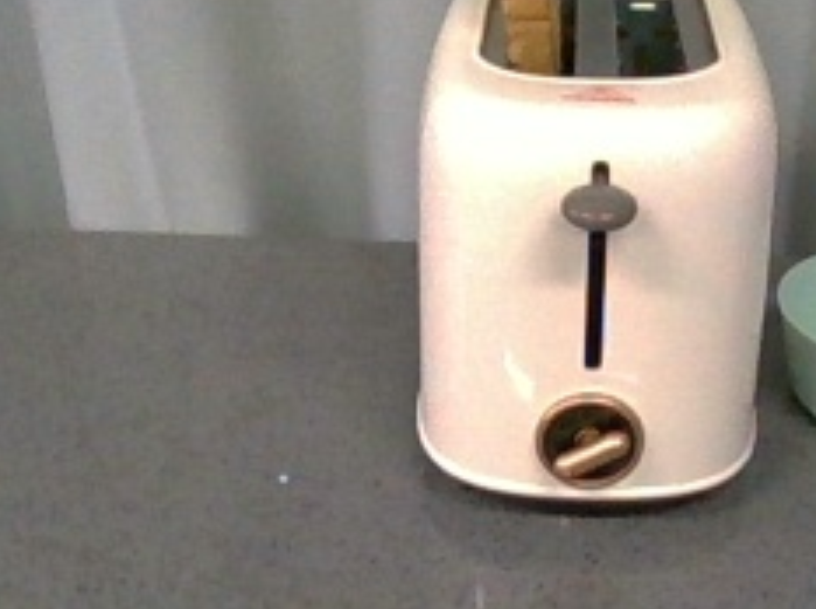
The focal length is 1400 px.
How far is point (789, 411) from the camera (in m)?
0.625
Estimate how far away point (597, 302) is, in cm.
48.2
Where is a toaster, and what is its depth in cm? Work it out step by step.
Pixel: (593, 194)
Edge pixels: (422, 227), (769, 236)
Size in pixels = √((769 − 422)² + (236 − 227)²) = 347 px
Real size ≈ 12.2 cm
Depth = focal length × real size / size in pixels = 1400 × 12.2 / 347 = 49.2 cm
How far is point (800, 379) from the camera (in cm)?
59.9
